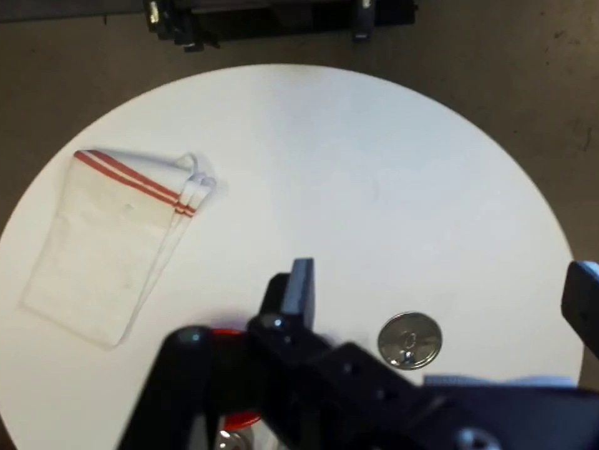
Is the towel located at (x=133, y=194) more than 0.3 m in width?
No
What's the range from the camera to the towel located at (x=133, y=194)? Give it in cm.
58.6 cm
